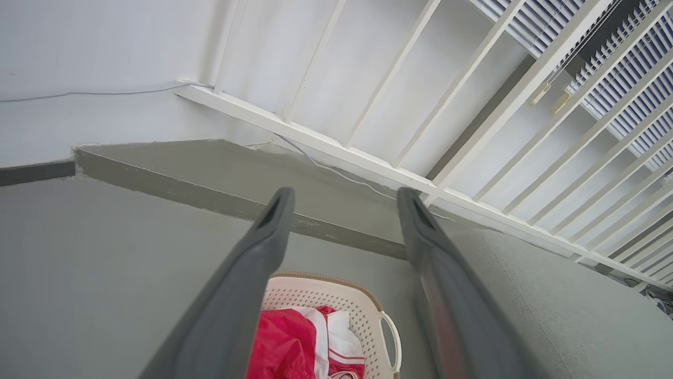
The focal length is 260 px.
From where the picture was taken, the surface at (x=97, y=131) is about 55.1 centimeters away.
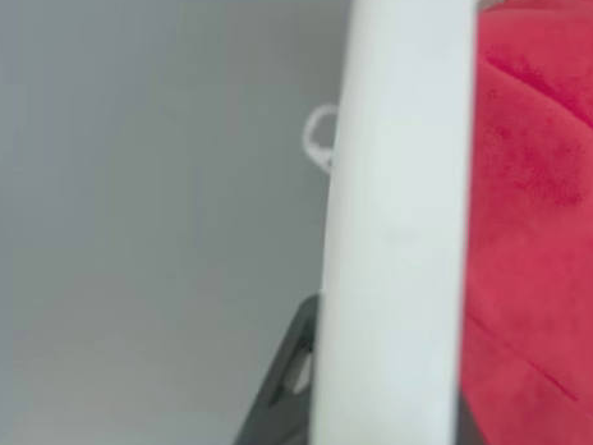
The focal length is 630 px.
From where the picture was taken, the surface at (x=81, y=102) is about 21.3 centimeters away.
